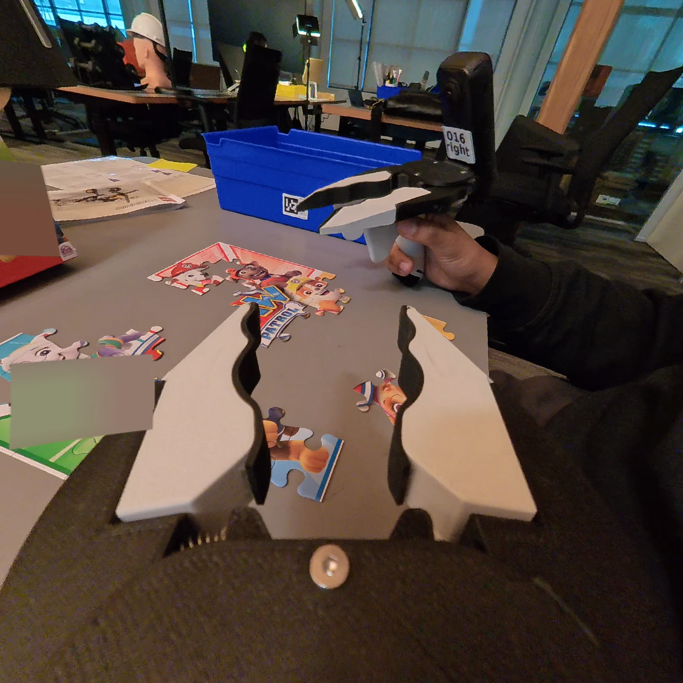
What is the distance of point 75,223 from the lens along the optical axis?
1.373 feet

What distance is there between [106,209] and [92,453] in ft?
1.68

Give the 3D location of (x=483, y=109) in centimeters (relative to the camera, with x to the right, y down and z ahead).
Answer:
(11.6, -19.2, 27.5)

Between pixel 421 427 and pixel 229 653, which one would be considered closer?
pixel 229 653

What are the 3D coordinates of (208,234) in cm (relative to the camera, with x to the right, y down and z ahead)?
(-18.1, -14.5, 44.3)

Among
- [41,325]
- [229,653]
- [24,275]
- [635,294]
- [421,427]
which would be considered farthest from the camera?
[635,294]

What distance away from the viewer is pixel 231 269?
0.37 metres

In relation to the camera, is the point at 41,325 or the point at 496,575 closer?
the point at 496,575

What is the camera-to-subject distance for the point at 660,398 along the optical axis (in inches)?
8.62

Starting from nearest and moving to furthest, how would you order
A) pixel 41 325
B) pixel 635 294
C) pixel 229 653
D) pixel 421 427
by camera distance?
pixel 229 653 < pixel 421 427 < pixel 41 325 < pixel 635 294

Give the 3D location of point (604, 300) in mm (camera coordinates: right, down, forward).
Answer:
(260, -41, 334)

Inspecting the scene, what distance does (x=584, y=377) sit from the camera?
1.203ft

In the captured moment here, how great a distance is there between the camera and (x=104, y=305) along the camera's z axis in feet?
0.96

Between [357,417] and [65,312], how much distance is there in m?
0.26

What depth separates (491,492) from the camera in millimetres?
65

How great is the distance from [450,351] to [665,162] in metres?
5.14

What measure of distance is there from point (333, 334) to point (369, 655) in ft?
0.86

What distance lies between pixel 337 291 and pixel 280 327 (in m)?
0.09

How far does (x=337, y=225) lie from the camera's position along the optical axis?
0.874 feet

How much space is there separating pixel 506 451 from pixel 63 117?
18.329ft

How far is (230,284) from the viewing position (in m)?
0.35

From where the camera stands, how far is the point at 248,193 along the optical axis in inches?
19.33

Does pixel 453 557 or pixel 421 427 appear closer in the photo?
pixel 453 557
